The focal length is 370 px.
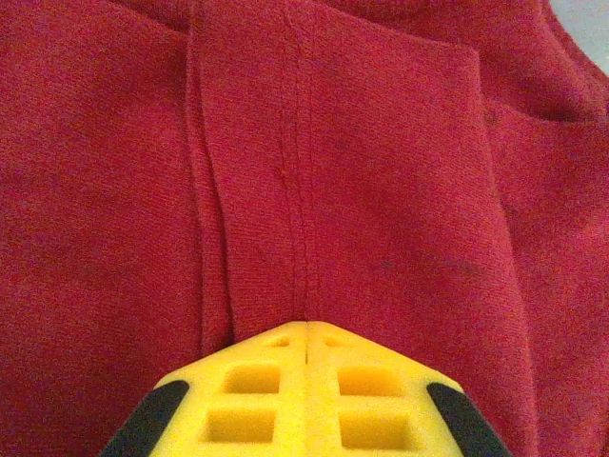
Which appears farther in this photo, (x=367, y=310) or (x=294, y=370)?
(x=367, y=310)

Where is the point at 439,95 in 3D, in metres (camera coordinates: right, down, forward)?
(0.040, -0.039, 0.109)

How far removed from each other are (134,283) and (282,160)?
48 millimetres

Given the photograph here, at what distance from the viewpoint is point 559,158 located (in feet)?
0.43

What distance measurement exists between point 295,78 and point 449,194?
0.174ft

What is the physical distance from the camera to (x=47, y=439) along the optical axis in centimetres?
8.0

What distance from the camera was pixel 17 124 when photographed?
3.32 inches

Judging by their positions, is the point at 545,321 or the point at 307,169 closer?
the point at 307,169

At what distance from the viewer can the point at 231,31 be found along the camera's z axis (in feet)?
0.32

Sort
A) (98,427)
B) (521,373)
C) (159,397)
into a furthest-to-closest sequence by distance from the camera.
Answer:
(521,373) > (98,427) > (159,397)

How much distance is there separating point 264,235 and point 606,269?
0.12 m

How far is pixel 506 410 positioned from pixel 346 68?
4.17 inches

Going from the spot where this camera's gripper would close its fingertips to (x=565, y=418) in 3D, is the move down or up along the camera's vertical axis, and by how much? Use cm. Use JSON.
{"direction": "down", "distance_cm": 3.4}

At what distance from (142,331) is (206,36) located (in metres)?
0.08

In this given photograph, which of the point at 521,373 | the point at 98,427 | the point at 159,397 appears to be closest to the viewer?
the point at 159,397

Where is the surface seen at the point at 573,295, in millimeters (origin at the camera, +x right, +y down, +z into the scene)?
(93, 24, 127)

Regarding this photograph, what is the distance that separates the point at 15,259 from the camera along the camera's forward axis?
0.271 ft

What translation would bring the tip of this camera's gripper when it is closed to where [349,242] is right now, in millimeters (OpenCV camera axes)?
(12, -25, 8)

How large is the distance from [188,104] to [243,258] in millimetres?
42

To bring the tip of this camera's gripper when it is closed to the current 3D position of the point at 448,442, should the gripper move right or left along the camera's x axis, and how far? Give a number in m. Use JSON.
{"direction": "right", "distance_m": 0.019}

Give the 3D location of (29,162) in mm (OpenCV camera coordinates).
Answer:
(-63, -15, 85)

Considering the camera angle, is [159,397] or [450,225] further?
[450,225]

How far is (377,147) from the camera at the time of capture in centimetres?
10.3

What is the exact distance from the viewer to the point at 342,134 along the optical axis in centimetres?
10.2

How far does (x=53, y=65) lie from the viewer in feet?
0.29

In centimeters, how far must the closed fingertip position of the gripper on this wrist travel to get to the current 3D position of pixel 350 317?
1.4

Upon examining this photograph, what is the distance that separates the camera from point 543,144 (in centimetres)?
13.1
